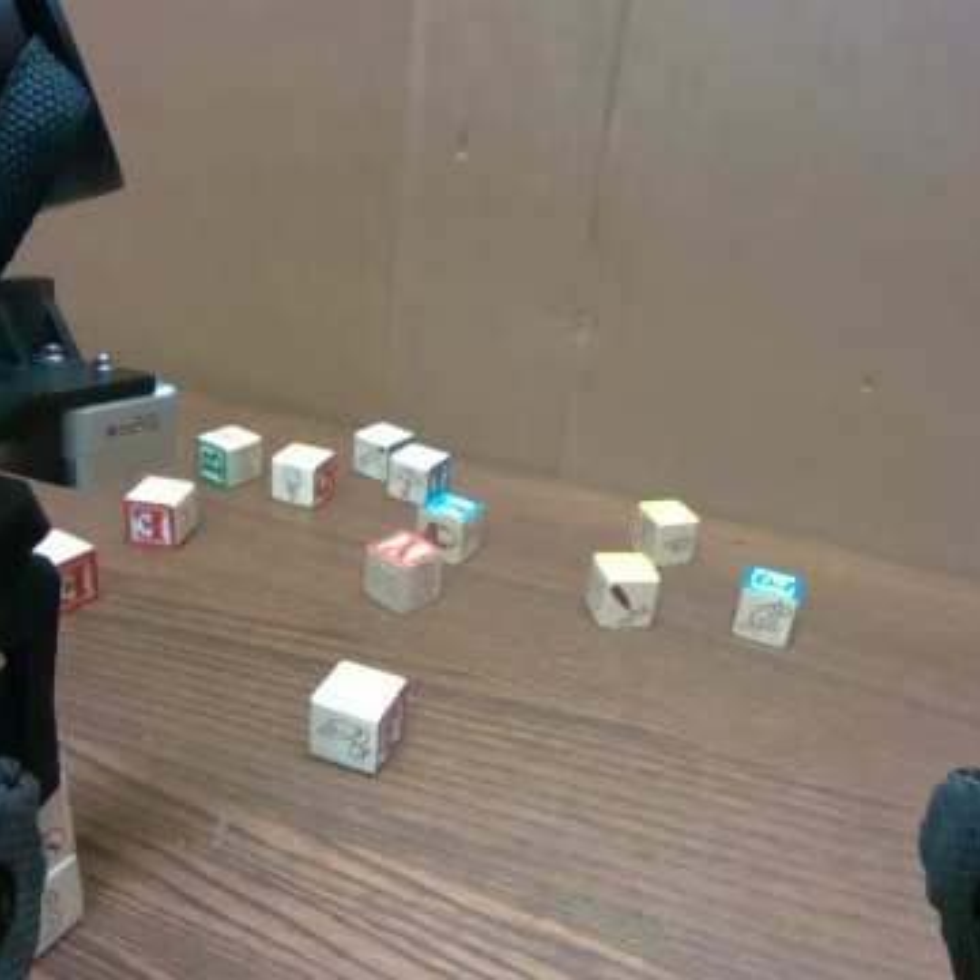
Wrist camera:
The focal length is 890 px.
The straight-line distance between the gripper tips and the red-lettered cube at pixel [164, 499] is 17 inches.
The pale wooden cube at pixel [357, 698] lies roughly 11 inches from the fingertips.
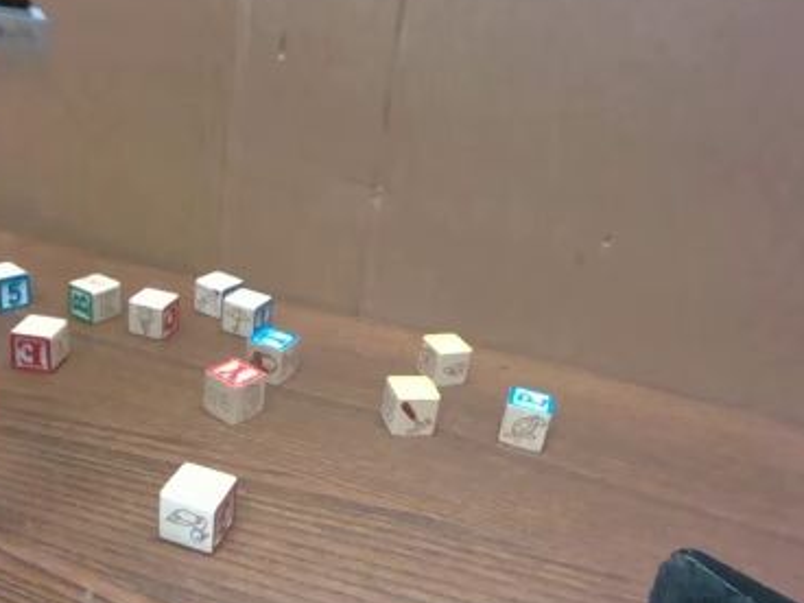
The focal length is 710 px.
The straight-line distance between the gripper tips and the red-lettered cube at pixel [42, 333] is 17 inches.
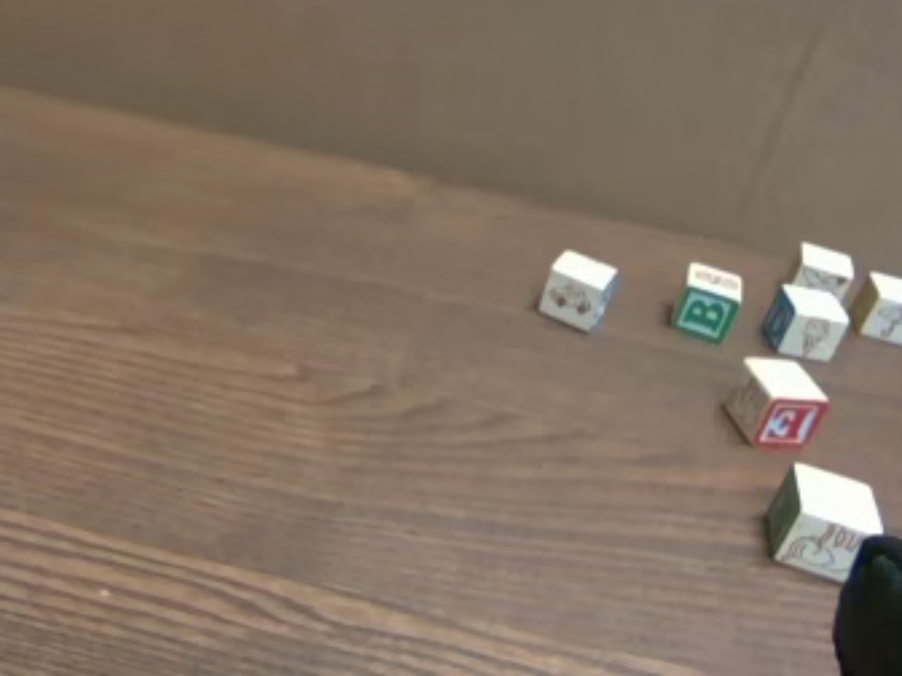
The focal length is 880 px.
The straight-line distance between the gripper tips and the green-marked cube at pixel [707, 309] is 17 inches.
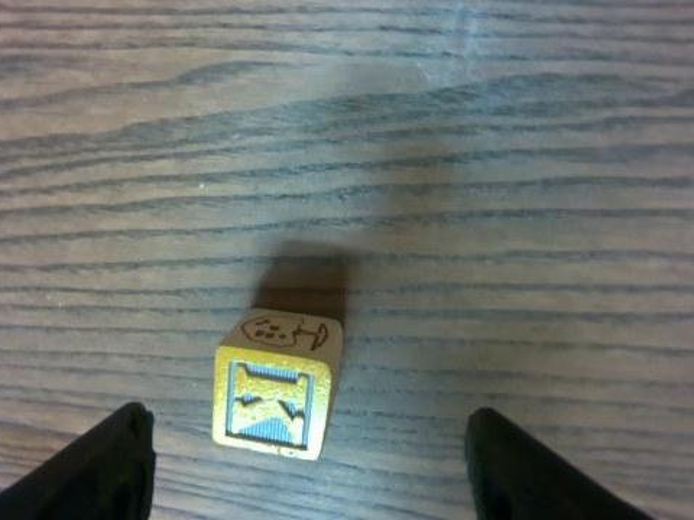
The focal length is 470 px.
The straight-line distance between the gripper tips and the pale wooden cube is 1 inch.
